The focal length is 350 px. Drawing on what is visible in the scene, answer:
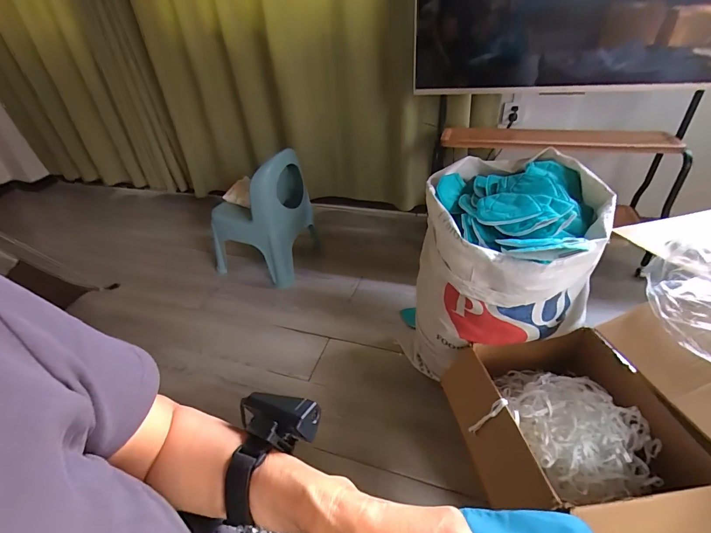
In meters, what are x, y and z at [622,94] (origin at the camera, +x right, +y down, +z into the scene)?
(0.993, -0.641, 1.300)

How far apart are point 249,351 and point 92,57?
1.60m

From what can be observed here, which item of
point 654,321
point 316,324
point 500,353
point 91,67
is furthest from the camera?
point 91,67

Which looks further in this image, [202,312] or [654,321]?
[202,312]

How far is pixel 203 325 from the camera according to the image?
53.24 inches

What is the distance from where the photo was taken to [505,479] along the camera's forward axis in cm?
66.4

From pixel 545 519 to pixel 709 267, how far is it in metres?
0.54

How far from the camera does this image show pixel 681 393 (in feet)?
1.72

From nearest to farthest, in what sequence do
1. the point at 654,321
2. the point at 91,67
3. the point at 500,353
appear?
the point at 654,321, the point at 500,353, the point at 91,67

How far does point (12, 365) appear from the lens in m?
0.17

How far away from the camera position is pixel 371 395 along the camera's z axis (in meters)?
1.07

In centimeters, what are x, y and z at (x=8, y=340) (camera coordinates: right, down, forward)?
(-16.9, 3.6, 17.0)

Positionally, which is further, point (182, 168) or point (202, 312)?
point (182, 168)

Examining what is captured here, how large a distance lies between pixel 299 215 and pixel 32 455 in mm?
1338

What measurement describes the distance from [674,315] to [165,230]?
2036 mm

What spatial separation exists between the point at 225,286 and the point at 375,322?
0.66 m

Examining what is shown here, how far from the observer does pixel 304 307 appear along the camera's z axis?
138.8 centimetres

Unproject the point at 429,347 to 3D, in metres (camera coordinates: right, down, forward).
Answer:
(0.202, 0.221, 0.952)

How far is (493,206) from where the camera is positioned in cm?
72.4

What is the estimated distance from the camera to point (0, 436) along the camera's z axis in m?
0.15

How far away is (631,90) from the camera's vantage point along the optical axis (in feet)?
4.22

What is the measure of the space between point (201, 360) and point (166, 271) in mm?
594

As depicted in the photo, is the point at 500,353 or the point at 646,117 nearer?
the point at 500,353
